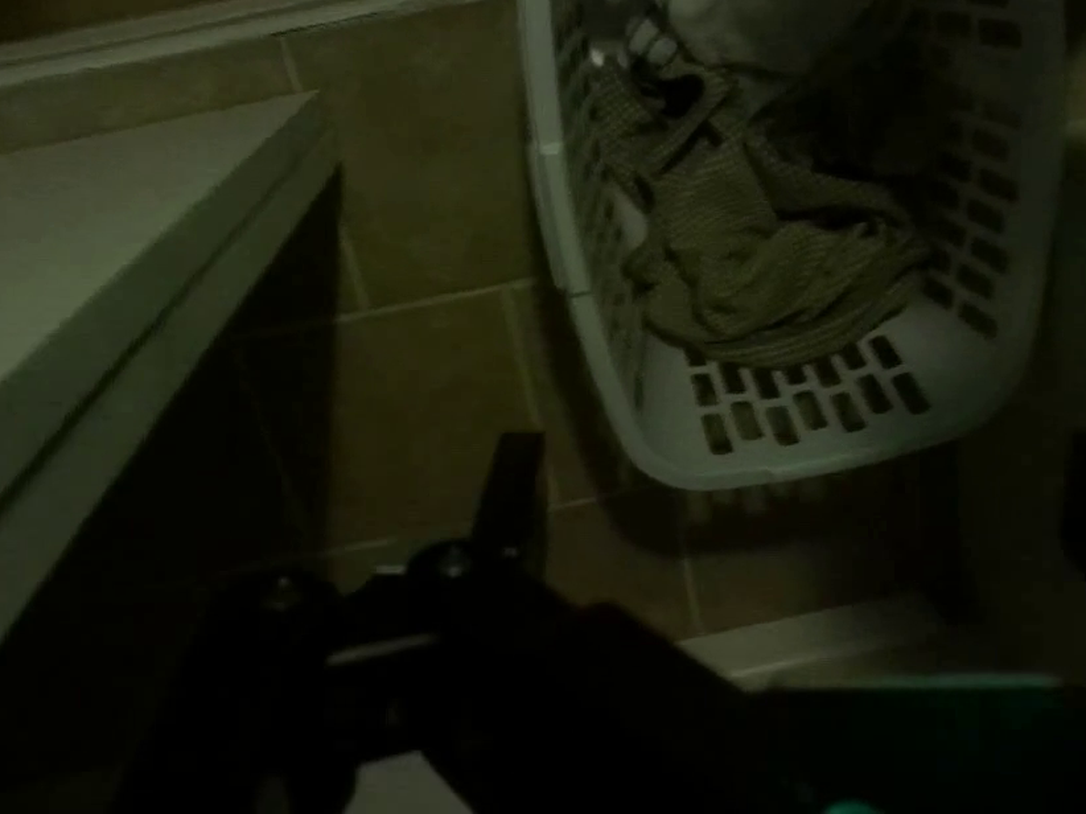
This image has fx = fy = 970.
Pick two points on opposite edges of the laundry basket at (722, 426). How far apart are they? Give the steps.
True span ≈ 45.9 cm
Edges: (531, 177), (1057, 169)
Span in the image = √((1057 - 531)² + (177 - 169)²) = 526 px
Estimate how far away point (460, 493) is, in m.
1.213
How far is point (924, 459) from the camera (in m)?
1.265
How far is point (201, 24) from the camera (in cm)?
102.7
